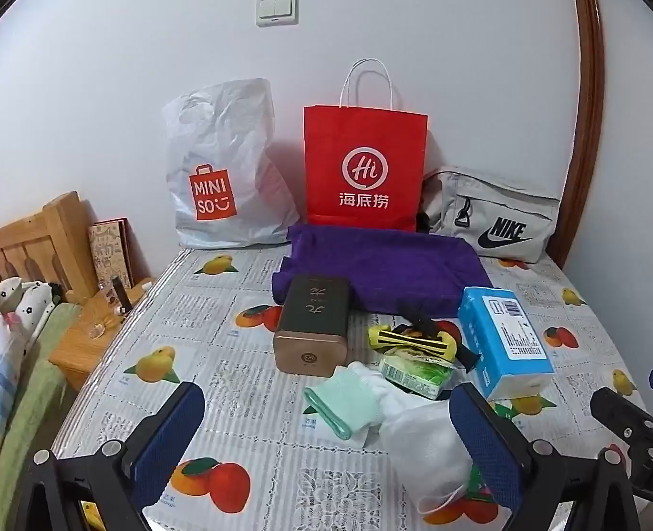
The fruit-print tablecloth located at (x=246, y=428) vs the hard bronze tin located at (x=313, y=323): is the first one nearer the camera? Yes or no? Yes.
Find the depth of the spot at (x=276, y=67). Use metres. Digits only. 0.532
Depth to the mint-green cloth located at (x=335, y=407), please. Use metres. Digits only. 0.250
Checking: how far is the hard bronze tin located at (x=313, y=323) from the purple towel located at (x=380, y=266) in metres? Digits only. 0.242
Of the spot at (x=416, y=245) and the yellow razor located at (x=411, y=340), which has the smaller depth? yellow razor located at (x=411, y=340)
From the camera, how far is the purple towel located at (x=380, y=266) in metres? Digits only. 0.521
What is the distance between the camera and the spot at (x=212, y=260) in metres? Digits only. 0.540
